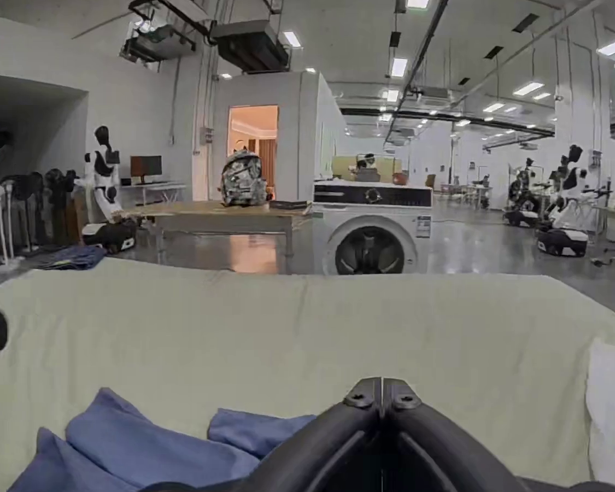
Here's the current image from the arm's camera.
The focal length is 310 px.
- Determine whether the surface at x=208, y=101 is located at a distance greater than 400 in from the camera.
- No.
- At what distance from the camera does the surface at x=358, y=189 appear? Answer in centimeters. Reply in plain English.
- Relative to the camera, the surface at x=358, y=189 sits at a depth of 144.3 cm.
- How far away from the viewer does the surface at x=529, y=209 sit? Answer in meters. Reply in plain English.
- The depth of the surface at x=529, y=209 is 5.562 m.
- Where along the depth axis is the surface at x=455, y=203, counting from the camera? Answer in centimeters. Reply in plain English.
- Looking through the camera, the surface at x=455, y=203 is about 657.8 cm away.
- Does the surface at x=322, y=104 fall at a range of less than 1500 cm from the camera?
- Yes.
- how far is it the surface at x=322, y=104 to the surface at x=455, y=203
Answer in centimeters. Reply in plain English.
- The estimated distance from the surface at x=455, y=203 to the surface at x=322, y=104 is 382.6 cm.
